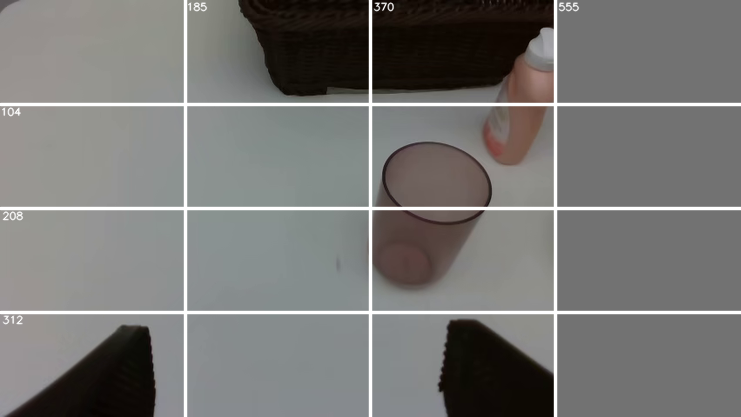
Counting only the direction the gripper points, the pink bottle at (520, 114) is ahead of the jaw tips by 328 mm.
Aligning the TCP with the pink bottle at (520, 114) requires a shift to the right.
